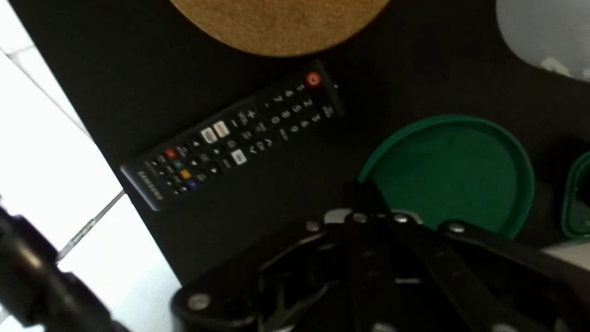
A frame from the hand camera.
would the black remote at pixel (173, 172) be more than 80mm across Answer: No.
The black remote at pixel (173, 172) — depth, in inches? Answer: Somewhere near 10.0in.
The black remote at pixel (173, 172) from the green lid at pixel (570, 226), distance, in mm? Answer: Straight line: 342mm.
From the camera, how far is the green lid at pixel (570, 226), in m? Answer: 0.301m, roughly.
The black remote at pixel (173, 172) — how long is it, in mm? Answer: I make the black remote at pixel (173, 172) about 168mm.
